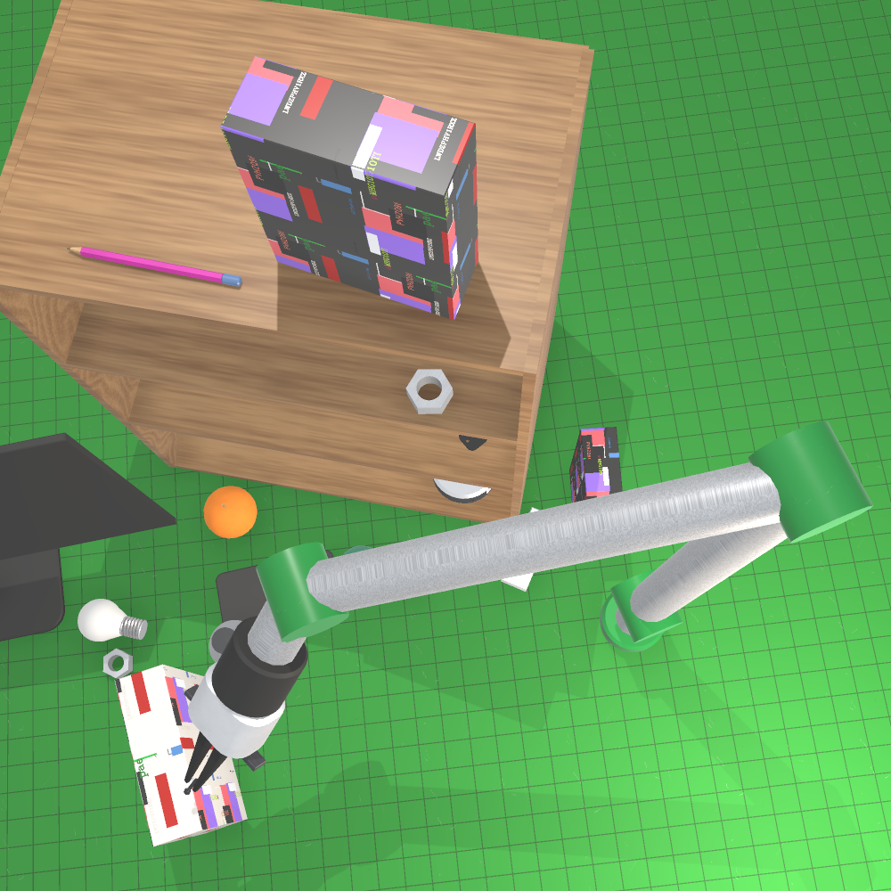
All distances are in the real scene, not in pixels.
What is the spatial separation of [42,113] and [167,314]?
0.223 metres

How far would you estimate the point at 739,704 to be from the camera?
1312mm

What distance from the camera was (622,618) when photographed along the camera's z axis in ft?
4.133

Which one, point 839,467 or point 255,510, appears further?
point 255,510

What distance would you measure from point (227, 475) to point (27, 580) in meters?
0.290

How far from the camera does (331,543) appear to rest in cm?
138.9

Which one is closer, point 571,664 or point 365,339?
point 365,339

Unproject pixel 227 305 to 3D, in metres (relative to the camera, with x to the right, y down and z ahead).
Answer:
(-0.175, -0.113, 0.855)

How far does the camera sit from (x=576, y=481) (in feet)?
4.332

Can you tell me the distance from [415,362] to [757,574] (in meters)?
0.587

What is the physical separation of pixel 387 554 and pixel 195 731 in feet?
1.522

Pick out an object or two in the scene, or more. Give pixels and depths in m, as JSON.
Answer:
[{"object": "box", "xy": [169, 757], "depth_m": 1.115}]

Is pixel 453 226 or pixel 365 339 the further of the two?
pixel 365 339

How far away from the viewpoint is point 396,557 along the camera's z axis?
853 mm

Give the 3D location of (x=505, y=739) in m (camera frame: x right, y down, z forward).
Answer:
(0.074, 0.362, 1.311)

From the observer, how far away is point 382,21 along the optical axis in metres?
0.926

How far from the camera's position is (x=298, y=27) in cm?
92.8

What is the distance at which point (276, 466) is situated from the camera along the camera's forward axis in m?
1.411
